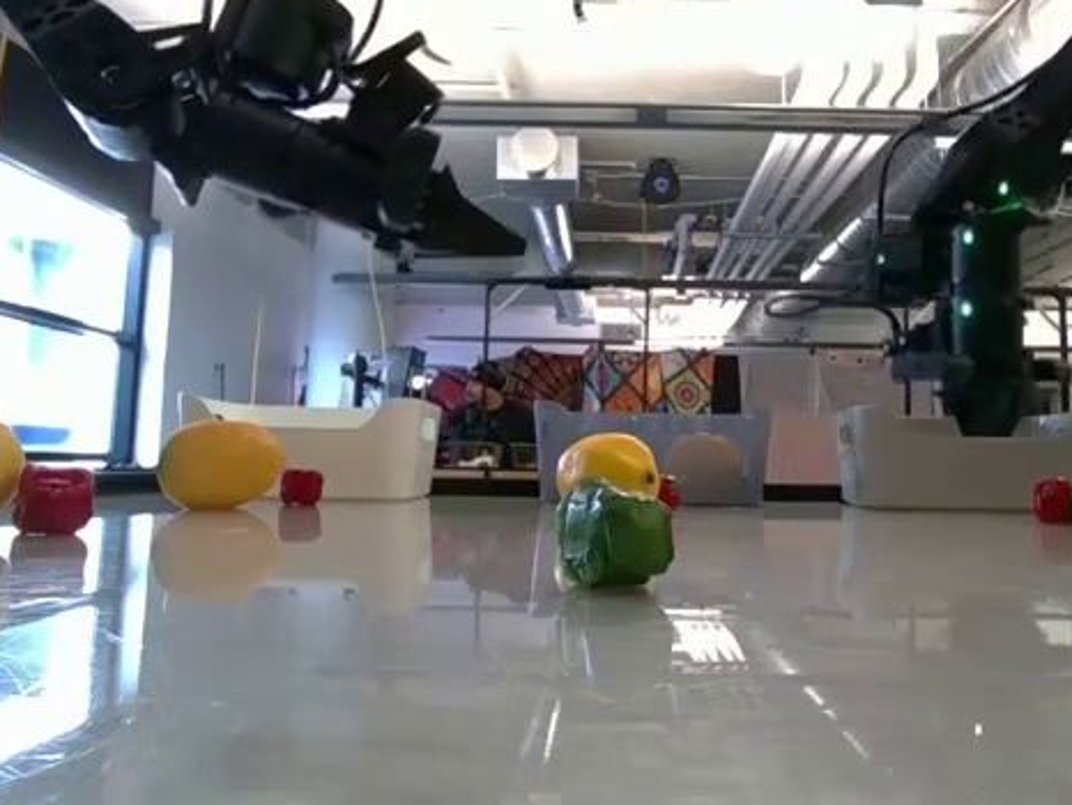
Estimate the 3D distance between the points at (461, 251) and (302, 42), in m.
0.157
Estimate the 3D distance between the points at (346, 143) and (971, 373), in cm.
47.0
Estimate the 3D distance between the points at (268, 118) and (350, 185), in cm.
6.0
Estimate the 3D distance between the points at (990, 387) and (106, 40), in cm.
63.7
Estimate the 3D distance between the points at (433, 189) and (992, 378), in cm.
45.0
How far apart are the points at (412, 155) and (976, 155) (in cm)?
44.6
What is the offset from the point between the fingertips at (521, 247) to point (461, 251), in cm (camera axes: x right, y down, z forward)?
-3.6, 0.8, -2.8
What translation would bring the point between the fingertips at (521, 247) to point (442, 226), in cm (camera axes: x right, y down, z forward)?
-4.8, -0.8, -3.1
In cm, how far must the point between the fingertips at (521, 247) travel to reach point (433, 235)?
6.6
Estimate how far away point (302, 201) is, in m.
0.462
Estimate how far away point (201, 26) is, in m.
0.433
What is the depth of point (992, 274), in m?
0.602
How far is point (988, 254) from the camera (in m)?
0.603
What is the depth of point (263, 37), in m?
0.453
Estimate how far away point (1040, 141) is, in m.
0.587
